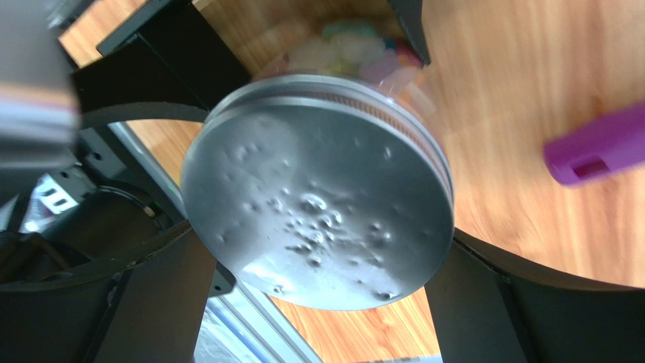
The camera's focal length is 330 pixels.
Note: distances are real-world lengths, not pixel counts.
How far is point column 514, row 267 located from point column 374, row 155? They're about 4.3 cm apart.
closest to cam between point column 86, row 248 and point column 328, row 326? I'd say point column 86, row 248.
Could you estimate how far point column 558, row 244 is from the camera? Point column 558, row 244 sits about 20.9 cm away.
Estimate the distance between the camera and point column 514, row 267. It's about 7.8 cm away.
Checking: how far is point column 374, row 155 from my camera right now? It's roughly 8.2 cm from the lens.
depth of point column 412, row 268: 10.1 cm or so.
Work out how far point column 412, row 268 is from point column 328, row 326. Around 23.0 cm, point to point.
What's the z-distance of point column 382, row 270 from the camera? Roughly 10.3 cm from the viewpoint.
